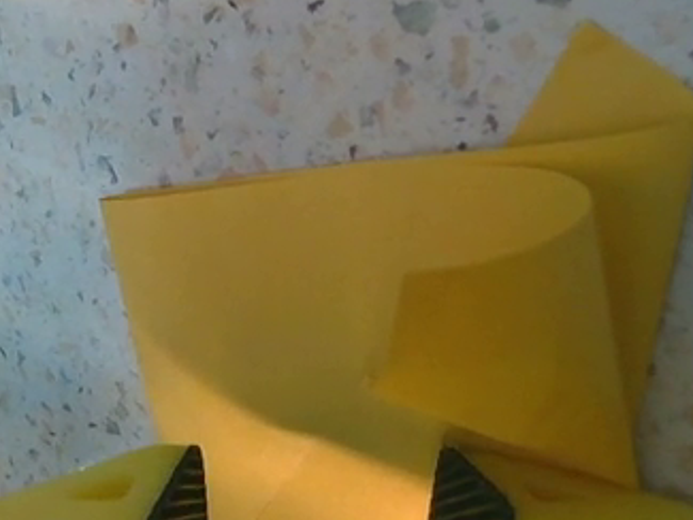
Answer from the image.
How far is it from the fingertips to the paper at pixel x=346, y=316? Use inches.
0.7 in.
